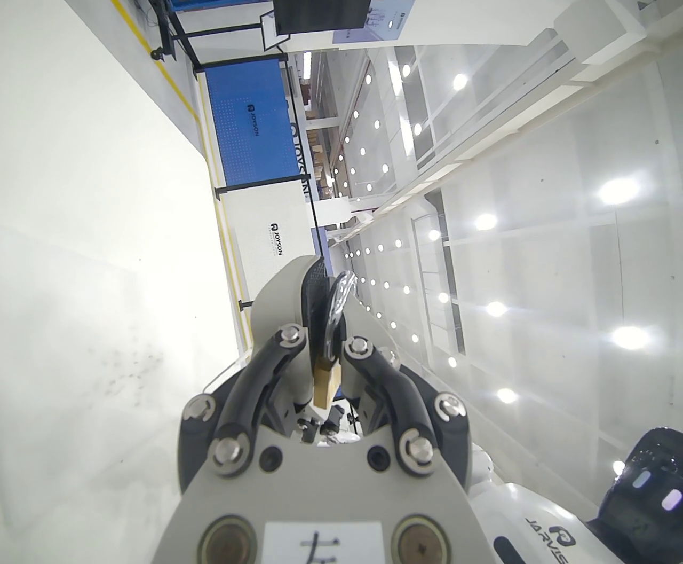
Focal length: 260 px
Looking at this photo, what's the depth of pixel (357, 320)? The camera is 0.13 meters from pixel (357, 320).
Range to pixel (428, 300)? Somewhere near 6.29 meters.
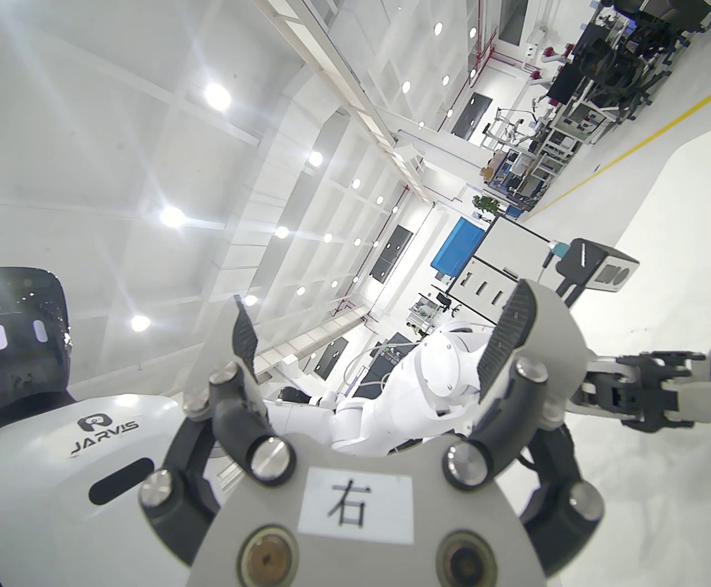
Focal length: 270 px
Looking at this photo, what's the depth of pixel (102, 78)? The camera is 1.95 meters from pixel (102, 78).
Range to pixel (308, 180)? Somewhere near 4.76 meters.
